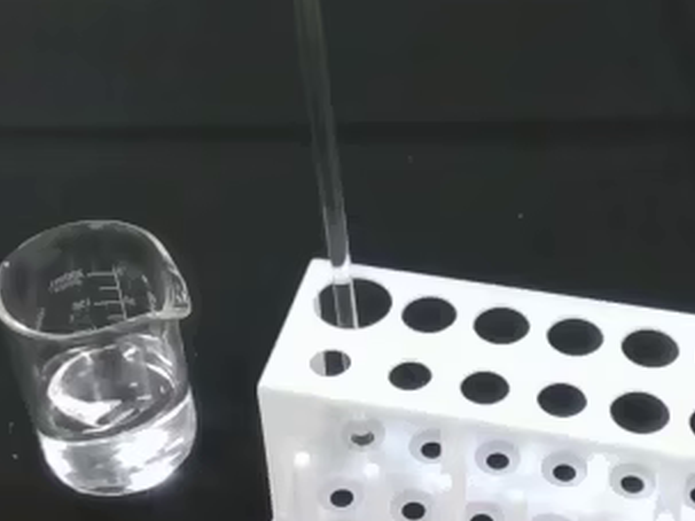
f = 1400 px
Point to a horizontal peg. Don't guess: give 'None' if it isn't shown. None
